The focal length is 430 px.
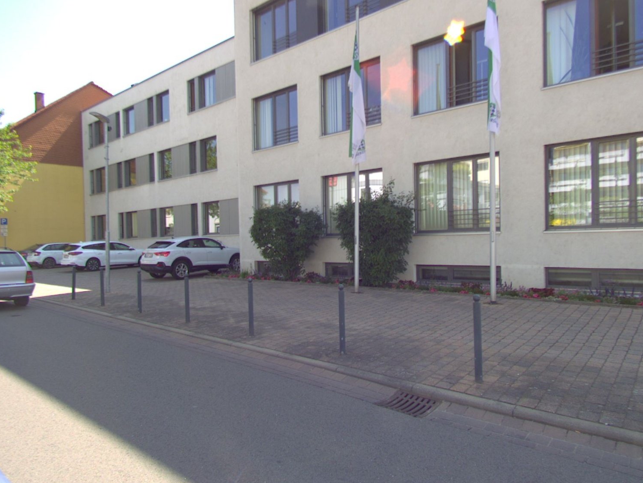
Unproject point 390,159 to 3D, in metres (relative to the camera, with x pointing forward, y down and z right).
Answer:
(12.58, -2.32, 2.01)

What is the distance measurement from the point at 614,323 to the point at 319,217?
8.68m

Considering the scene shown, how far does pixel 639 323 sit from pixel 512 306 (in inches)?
80.2

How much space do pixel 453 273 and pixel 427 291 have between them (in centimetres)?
169

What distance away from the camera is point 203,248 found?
16.8m

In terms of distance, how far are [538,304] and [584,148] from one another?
401 cm

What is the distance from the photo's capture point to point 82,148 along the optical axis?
31.9 meters

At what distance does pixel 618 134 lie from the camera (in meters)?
9.32

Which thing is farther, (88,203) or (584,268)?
(88,203)

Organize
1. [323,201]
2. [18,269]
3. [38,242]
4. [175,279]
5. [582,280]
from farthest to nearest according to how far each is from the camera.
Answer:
1. [38,242]
2. [175,279]
3. [323,201]
4. [582,280]
5. [18,269]

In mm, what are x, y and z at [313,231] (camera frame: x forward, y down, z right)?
(12925, -297, -254)

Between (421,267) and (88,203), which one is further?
(88,203)

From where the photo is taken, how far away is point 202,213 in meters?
22.9

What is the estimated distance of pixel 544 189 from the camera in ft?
33.1

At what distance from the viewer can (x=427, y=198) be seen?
494 inches

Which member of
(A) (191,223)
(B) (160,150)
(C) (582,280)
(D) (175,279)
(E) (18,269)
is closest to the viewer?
(E) (18,269)

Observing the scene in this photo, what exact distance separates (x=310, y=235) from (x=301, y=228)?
1962 millimetres

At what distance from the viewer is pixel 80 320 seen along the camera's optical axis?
869 centimetres

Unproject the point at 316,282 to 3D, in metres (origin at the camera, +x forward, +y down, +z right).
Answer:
(12.97, 1.20, -0.17)

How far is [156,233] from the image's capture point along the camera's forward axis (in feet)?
86.6

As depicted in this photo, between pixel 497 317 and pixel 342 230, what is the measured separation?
545 centimetres

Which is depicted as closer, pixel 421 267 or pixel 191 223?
pixel 421 267

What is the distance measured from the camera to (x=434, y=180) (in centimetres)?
1234
